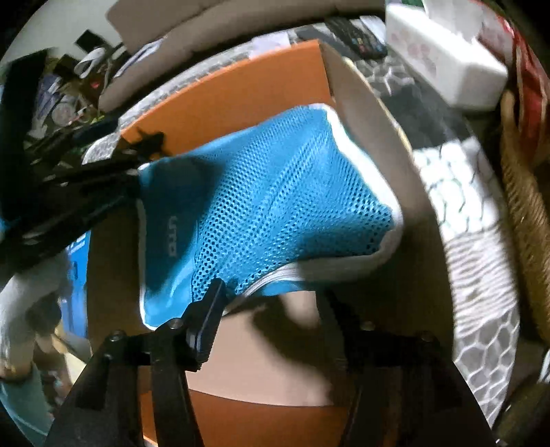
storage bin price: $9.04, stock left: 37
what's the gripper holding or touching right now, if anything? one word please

bag

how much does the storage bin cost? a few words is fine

$9.04

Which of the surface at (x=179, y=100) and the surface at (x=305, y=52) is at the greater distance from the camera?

The surface at (x=179, y=100)

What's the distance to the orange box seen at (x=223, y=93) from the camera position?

6.7 inches

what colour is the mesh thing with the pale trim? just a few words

bright blue with white edging

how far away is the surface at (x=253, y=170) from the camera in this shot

6.5 inches

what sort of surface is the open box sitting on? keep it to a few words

a grey and white patterned cloth

